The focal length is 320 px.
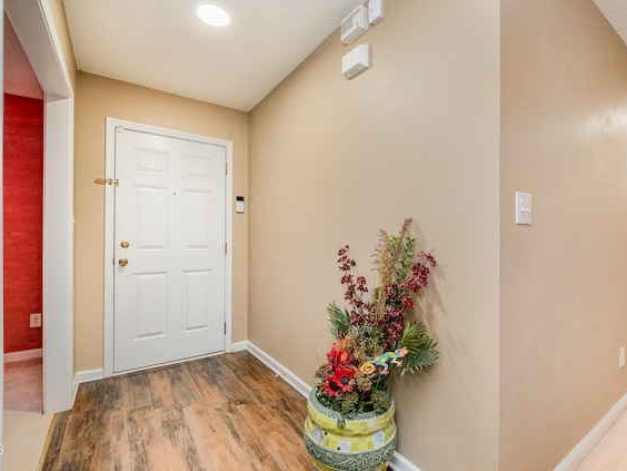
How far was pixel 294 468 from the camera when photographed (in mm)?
1599

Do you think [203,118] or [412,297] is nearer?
[412,297]

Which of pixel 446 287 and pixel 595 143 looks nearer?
pixel 446 287

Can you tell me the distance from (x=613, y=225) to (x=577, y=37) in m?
1.10

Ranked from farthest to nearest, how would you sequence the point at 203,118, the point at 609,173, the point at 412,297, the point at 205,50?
the point at 203,118 > the point at 205,50 > the point at 609,173 > the point at 412,297

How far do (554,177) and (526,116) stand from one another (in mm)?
356

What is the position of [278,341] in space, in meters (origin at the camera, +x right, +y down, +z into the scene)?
(-0.29, 0.89, 2.72)

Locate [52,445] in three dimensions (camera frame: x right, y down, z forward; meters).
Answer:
(-1.41, 1.13, 1.78)

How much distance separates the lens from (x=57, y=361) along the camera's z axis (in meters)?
2.08

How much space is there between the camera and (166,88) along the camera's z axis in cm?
284

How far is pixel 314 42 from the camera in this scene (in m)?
2.18

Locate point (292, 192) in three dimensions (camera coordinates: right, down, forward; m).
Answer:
(-0.16, -0.34, 2.54)

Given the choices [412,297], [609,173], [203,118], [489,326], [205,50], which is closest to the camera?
[489,326]

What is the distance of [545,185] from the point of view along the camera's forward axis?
1385 millimetres

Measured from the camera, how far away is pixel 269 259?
114 inches

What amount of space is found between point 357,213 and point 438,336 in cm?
80

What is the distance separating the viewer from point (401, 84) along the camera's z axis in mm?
1574

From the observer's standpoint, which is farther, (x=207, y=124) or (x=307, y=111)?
(x=207, y=124)

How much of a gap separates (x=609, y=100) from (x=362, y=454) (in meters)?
2.36

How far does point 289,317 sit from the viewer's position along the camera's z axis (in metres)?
2.56

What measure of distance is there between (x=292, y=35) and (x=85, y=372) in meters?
2.94

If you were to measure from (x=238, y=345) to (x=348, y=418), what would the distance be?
2097 mm

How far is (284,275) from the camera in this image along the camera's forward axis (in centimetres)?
266
